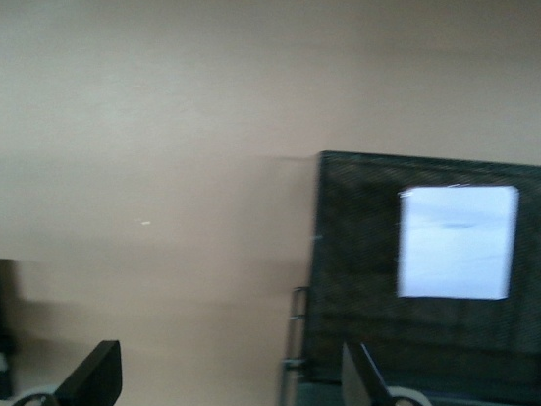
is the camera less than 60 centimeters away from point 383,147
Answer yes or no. yes
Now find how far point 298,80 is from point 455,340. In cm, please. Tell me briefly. Close to 29.4 centimeters.
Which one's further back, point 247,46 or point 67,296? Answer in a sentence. The more distant is point 67,296.
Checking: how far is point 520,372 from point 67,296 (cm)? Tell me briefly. ~47.3 centimeters
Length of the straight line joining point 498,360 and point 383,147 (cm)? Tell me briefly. About 23.8 centimeters.
